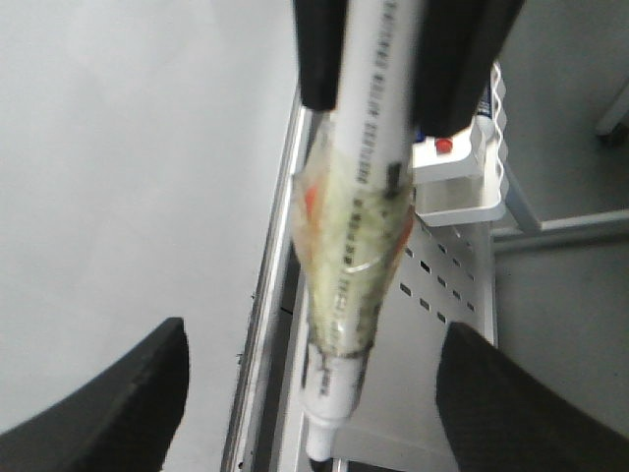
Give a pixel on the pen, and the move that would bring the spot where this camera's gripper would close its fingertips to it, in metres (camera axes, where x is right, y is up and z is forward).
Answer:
[359, 237], offset (0.009, 0.029, -0.026)

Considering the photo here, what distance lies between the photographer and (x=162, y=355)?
0.095 meters

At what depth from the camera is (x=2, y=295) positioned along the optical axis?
170 mm

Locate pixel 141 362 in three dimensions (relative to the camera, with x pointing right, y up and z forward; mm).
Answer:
(-32, -26, 88)

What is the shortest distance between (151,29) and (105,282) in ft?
0.421

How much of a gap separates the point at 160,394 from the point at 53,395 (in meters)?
0.110

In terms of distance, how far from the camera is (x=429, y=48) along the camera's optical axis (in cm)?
7.3

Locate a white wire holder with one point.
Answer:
(463, 187)

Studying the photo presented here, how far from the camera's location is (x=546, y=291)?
975 mm

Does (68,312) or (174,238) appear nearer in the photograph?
(68,312)

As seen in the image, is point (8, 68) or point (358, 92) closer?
point (358, 92)

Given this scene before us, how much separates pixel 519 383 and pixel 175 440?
17.9cm

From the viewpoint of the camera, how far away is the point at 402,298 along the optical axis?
447 millimetres

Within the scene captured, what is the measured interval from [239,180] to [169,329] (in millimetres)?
183

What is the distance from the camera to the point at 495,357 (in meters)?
0.096

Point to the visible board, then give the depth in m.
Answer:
[129,176], 0.219 m

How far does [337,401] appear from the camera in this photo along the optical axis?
0.112 meters

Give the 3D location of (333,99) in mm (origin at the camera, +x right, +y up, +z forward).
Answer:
(3, 20, 85)

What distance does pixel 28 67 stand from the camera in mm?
190
